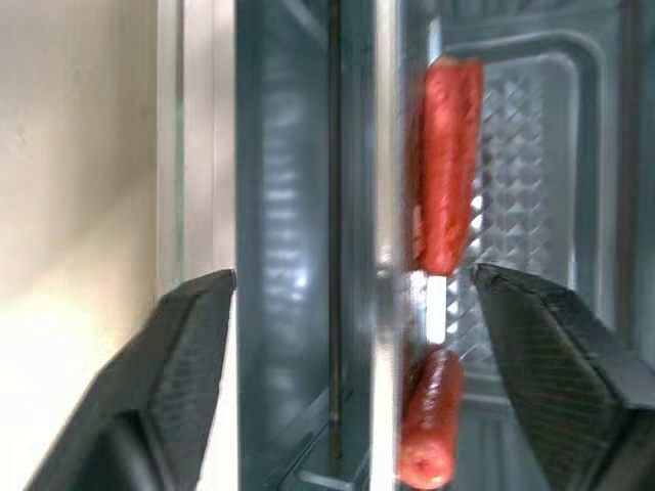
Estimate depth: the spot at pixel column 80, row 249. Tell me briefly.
Estimated at 5.0 inches.

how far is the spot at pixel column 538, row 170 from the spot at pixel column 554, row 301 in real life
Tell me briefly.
The distance is about 8.8 inches.

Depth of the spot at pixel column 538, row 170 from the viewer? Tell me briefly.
Maybe 10.3 inches.

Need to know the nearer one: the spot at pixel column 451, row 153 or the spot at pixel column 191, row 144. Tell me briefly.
The spot at pixel column 191, row 144, by the look of it.

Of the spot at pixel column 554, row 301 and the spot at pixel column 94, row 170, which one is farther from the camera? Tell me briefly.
The spot at pixel column 94, row 170 is further.

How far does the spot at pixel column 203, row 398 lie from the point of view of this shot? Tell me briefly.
Approximately 2.8 inches.

